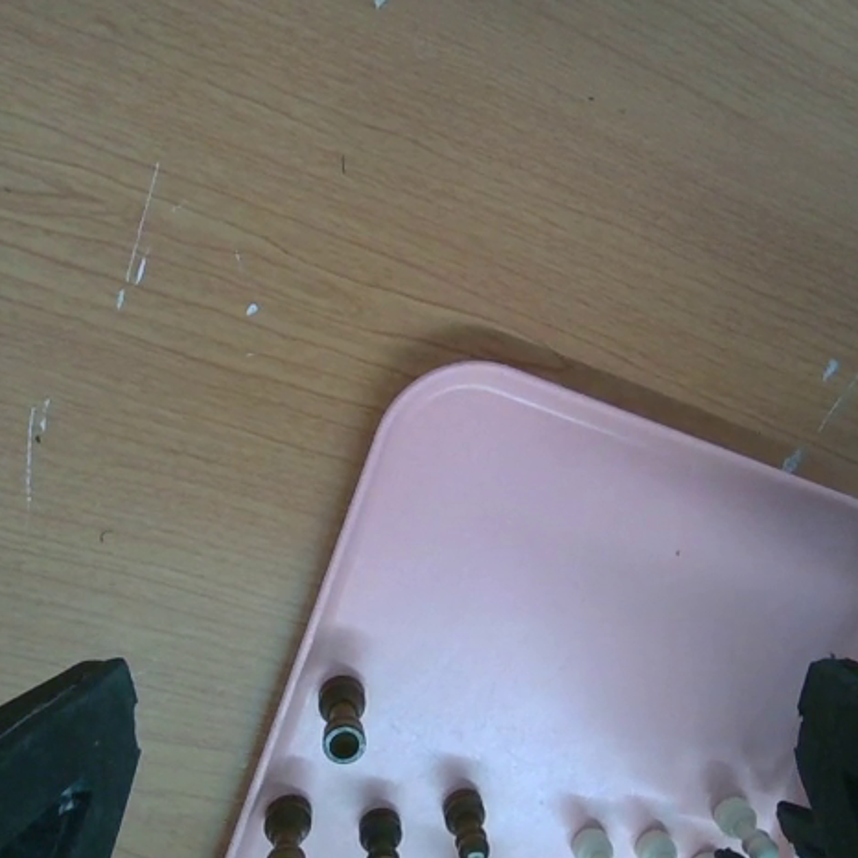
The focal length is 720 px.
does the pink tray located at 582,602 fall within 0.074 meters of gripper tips No.
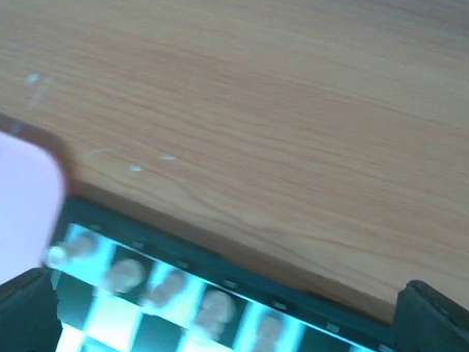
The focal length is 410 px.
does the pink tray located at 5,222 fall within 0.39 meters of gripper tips Yes.
